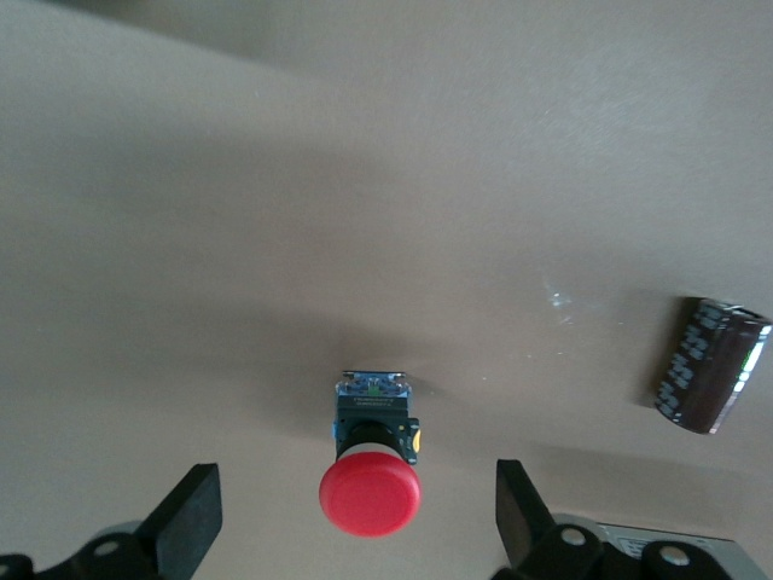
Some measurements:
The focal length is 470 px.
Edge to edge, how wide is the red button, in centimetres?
approximately 3.8 centimetres

